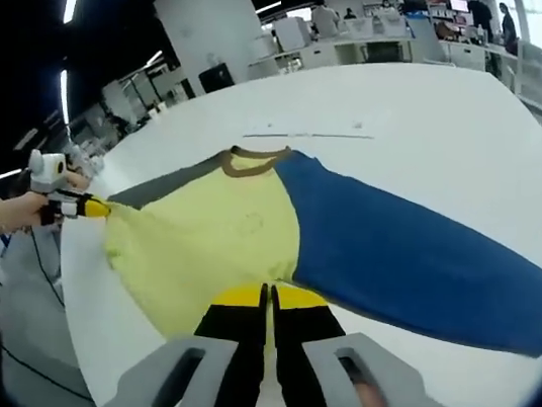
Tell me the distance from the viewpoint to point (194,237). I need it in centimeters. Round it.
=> 27 cm
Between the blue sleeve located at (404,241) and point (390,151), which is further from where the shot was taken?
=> Point (390,151)
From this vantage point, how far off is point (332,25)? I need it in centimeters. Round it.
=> 283 cm
